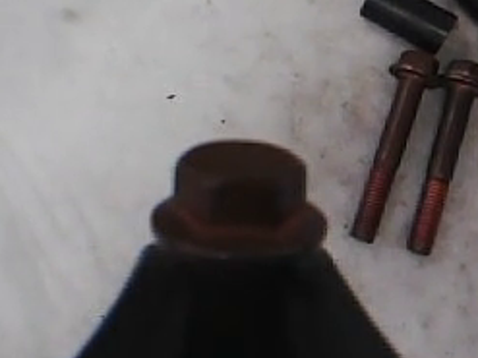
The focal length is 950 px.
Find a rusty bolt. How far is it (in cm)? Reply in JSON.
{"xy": [240, 204], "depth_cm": 10.8}
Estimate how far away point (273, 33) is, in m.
0.378
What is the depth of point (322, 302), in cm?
9.8
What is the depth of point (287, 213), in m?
0.110
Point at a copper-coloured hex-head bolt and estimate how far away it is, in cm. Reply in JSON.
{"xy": [465, 78], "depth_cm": 35.5}
